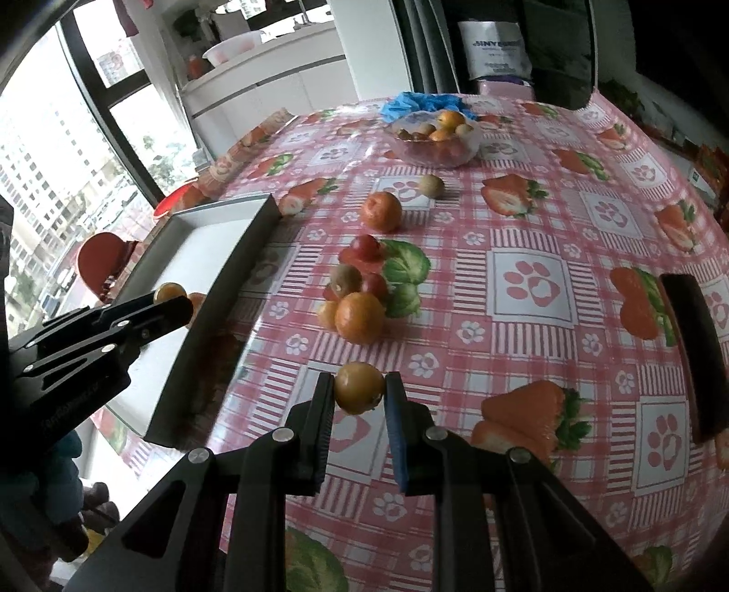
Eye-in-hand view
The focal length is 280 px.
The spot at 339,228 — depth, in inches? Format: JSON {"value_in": 11.0}
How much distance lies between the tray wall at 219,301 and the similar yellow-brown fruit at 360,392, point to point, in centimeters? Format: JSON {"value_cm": 18.9}
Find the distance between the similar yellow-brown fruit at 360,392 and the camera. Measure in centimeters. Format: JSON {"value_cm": 10.7}
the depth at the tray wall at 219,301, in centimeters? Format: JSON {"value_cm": 23.9}
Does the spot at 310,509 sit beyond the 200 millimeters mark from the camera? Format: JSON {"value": false}
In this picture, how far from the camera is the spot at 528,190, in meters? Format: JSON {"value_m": 0.247}
